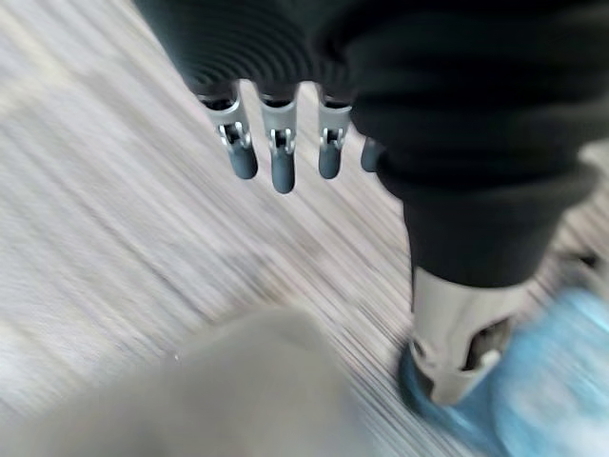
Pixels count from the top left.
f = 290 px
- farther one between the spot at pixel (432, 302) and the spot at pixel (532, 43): The spot at pixel (432, 302).
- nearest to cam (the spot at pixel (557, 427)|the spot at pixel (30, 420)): The spot at pixel (557, 427).
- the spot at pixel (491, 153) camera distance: 4.8 cm.
